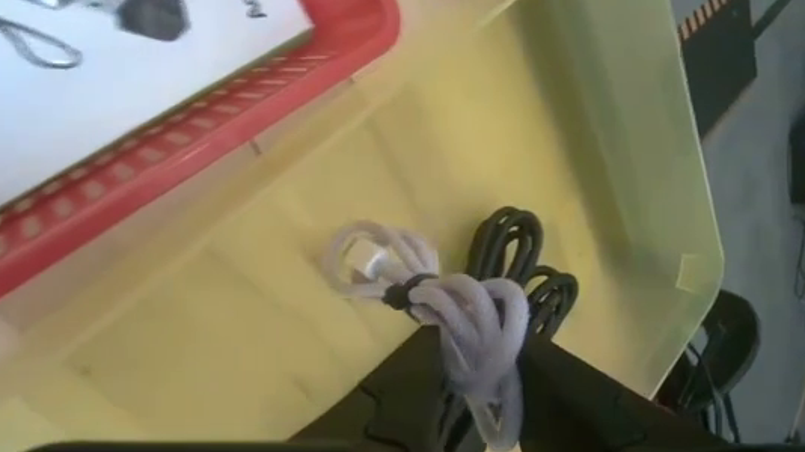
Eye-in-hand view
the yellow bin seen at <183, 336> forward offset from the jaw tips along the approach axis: 5 centimetres
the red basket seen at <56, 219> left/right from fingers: left by 9 centimetres
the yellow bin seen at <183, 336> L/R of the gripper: left
